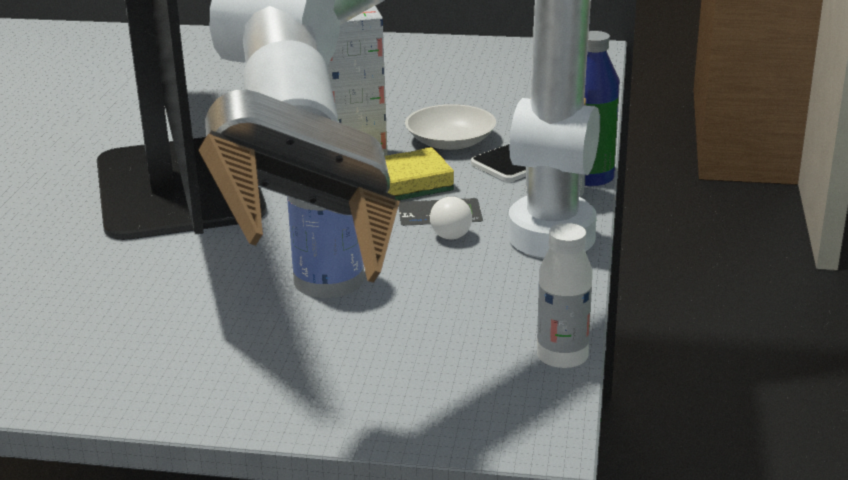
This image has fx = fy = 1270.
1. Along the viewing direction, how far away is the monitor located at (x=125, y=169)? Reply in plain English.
It's 1.42 meters away.
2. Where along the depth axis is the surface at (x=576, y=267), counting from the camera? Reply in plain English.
Close to 1.04 meters.
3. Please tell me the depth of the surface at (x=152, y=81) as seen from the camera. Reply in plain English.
1.31 meters, roughly.
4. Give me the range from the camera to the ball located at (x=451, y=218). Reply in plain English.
Estimated at 1.26 meters.
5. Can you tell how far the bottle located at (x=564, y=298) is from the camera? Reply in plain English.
The bottle located at (x=564, y=298) sits about 1.04 meters away.
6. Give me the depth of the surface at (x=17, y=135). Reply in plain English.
Roughly 1.54 meters from the viewpoint.
